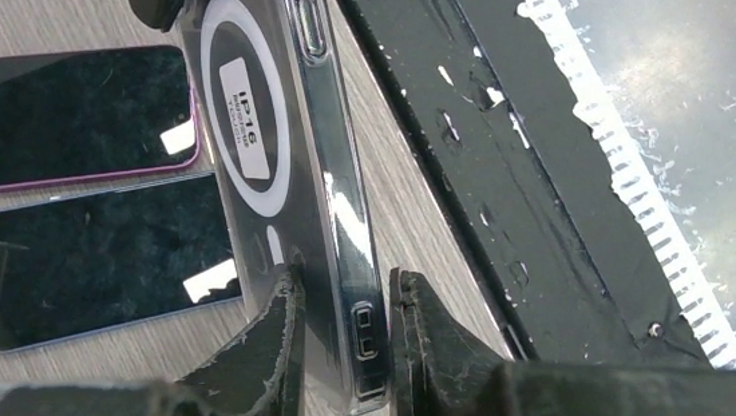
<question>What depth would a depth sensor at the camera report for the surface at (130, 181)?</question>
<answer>~313 mm</answer>
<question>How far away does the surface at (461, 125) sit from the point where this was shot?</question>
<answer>~356 mm</answer>
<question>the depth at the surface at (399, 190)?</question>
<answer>~343 mm</answer>
